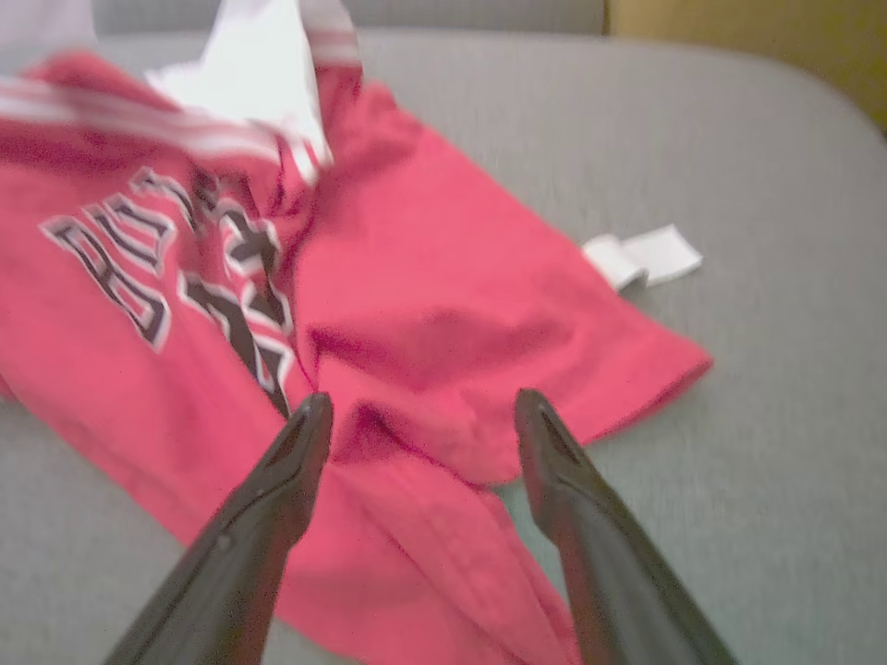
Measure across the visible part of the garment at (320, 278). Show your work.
Physical size ≈ 23.4 cm
Endpoints: (166, 526), (418, 121)
Apparent size = sqrt((418 - 166)^2 + (526 - 121)^2) = 477 px
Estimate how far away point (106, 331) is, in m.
0.181
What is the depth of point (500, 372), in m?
0.200
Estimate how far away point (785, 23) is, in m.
0.376
